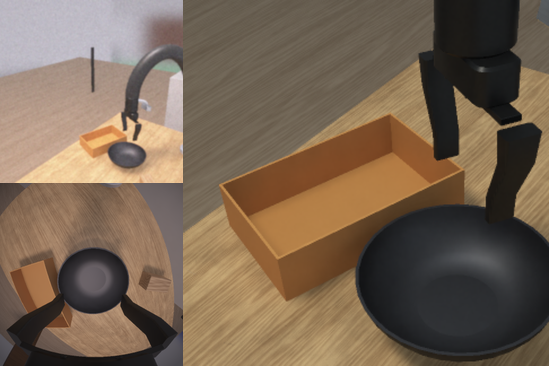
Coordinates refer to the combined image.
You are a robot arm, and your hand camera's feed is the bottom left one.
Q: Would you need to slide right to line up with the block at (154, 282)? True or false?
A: true
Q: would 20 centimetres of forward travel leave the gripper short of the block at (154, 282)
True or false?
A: false
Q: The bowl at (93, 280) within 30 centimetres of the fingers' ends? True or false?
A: true
